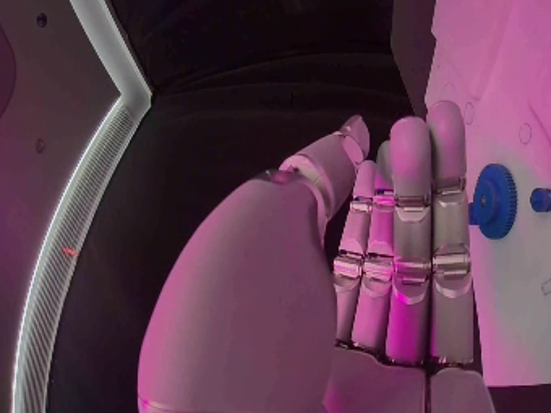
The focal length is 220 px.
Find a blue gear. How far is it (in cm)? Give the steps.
Position in the image: (495, 200)
Opposite edges: (493, 164), (493, 238)
Apparent span = 238 - 164 = 74 px
Physical span ≈ 5.9 cm
Distance = focal length · physical span / apparent span = 220 · 5.9 / 74 = 17.5 cm
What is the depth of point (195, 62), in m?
1.102
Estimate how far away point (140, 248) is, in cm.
82.6
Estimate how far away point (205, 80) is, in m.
1.109
